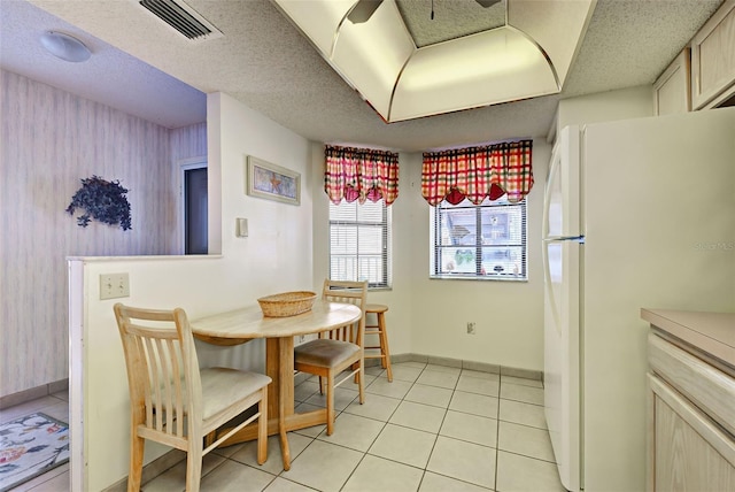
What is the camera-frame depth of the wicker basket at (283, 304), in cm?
198.3
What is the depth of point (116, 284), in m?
1.562
